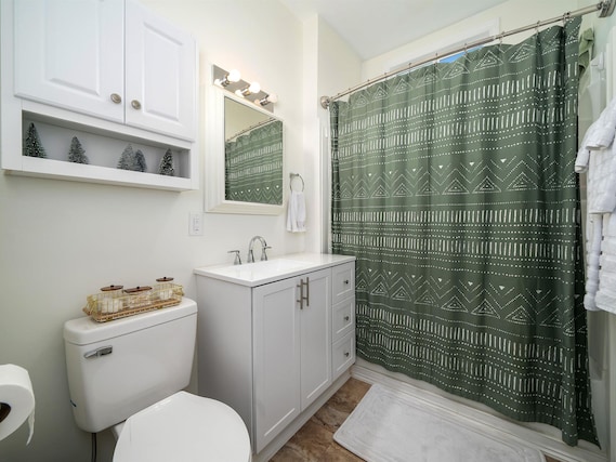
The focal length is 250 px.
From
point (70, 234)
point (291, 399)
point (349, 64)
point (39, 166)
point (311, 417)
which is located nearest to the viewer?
point (39, 166)

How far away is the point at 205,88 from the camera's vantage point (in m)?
1.43

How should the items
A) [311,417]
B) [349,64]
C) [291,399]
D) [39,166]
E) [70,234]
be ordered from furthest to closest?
[349,64] → [311,417] → [291,399] → [70,234] → [39,166]

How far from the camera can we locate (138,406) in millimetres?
994

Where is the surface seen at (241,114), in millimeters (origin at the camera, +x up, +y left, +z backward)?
(724, 406, -1543)

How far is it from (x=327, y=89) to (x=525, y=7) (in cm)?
143

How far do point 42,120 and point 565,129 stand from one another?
2221mm

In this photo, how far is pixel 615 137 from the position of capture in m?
0.84

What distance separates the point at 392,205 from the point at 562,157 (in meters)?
0.87

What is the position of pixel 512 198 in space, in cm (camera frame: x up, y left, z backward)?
(17, -109, -131)

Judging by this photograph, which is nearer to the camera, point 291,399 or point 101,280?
point 101,280

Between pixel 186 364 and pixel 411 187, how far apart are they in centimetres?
161

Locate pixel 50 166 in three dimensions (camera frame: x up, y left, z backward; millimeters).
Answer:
(218, 859, -844)

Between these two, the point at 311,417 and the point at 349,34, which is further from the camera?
the point at 349,34

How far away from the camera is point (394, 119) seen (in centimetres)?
173

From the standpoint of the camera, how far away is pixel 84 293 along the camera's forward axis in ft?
3.43

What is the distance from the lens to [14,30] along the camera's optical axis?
0.75 metres

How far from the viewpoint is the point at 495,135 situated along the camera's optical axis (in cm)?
136

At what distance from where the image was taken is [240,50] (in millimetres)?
1610

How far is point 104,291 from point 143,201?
42 cm

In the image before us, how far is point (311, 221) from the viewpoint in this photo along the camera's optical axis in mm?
2074

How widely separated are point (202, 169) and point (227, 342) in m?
0.94

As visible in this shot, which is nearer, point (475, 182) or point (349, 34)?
point (475, 182)
